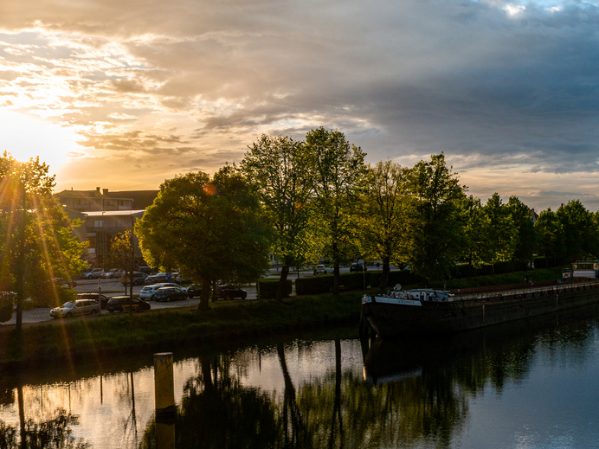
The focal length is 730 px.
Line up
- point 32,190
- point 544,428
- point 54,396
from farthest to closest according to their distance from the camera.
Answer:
1. point 32,190
2. point 54,396
3. point 544,428

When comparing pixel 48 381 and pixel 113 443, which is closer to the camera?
pixel 113 443

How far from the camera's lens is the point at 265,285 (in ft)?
231

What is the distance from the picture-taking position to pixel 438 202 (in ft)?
244

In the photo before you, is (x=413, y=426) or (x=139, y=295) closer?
(x=413, y=426)

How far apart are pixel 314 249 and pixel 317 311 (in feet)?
21.9

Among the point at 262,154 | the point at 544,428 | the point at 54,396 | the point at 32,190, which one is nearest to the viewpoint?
the point at 544,428

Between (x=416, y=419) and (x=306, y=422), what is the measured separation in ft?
15.4

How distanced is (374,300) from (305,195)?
58.8 feet

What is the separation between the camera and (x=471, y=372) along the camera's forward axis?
4182cm

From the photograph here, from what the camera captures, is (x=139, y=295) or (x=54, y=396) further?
(x=139, y=295)

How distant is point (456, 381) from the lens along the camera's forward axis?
1537 inches

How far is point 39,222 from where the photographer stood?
48.8 metres

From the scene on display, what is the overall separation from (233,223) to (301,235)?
1102cm

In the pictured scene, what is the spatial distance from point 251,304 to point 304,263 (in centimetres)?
1048

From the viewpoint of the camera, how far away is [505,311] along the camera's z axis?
67.0m

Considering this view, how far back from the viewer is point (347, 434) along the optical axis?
29.0 m

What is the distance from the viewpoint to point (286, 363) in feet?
153

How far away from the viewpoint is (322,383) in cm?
3969

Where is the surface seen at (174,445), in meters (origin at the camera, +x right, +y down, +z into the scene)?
(-4.45, 8.27, 28.33)

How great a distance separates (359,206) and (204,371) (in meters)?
32.3

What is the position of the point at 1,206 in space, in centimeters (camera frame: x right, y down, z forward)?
(-1707, -98, 4779)

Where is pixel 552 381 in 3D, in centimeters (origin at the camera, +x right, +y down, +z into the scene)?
(1344, 845, 3671)
